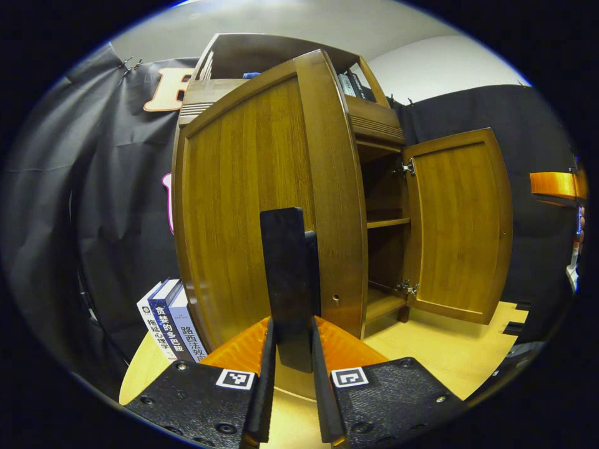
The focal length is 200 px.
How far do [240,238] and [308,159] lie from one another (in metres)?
0.109

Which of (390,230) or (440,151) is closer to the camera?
(440,151)

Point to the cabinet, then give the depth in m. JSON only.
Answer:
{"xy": [372, 125], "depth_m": 0.408}

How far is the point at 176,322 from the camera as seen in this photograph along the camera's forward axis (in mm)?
268

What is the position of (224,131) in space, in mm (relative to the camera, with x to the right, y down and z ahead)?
(-86, -125, 200)

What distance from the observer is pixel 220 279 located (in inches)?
8.74

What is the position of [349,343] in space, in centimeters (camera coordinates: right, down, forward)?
(2.9, 7.5, 9.1)

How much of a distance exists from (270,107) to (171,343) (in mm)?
469

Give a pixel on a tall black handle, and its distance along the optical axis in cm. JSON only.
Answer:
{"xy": [286, 268], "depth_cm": 11.3}

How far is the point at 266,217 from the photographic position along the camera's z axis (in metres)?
0.116

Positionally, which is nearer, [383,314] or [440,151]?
[440,151]

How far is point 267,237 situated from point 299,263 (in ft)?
0.086

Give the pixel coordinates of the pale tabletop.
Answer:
[453, 355]

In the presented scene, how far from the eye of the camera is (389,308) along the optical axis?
1.587 ft

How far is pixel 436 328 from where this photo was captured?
0.418 m

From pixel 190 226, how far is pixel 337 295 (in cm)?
22.9

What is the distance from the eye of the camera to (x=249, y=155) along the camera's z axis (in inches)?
7.08

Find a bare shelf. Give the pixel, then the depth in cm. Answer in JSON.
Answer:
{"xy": [388, 222], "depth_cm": 43.7}

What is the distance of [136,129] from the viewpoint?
0.462 meters

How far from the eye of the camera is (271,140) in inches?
6.46

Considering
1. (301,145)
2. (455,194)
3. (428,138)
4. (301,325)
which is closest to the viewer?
(301,325)
